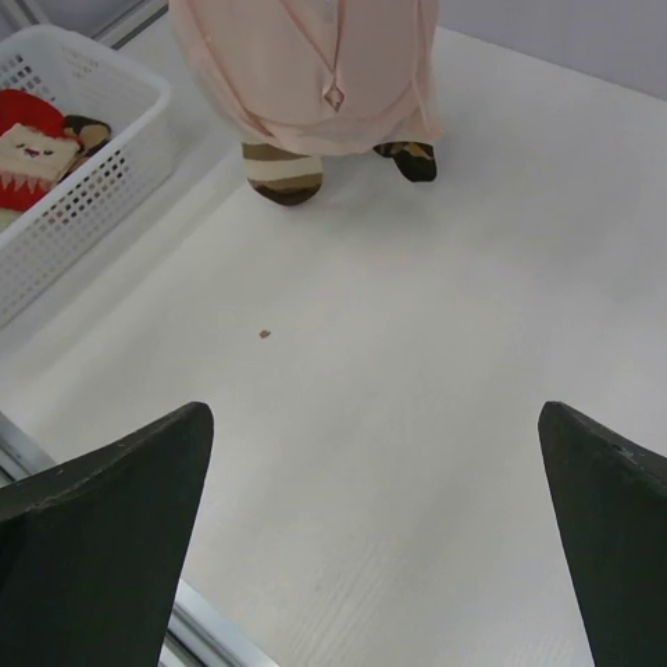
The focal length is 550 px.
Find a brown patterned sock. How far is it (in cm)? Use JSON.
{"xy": [414, 159], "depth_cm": 58.3}
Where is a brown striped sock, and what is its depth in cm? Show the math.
Position in the image: (285, 177)
Opposite edges: (246, 167), (320, 187)
Apparent span = sqrt((320 - 246)^2 + (187 - 167)^2) = 77 px
Actual span: about 7.9 cm
Distance = focal length * actual span / apparent span = 550 * 7.9 / 77 = 56.4 cm
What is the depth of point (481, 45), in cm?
70.0
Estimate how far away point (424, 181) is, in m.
0.60
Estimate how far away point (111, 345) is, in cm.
54.8
